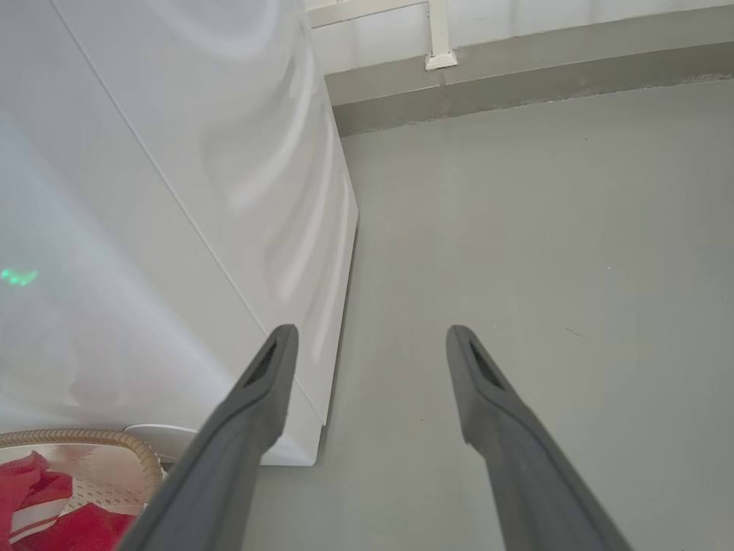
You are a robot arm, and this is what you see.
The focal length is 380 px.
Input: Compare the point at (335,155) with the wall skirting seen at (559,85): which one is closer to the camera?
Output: the point at (335,155)
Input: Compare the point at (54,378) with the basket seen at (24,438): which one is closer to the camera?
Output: the point at (54,378)
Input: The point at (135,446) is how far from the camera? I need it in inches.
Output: 11.3 in
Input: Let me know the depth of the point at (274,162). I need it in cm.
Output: 32.0 cm
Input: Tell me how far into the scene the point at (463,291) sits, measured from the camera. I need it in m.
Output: 0.500 m
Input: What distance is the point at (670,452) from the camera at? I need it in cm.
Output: 32.7 cm
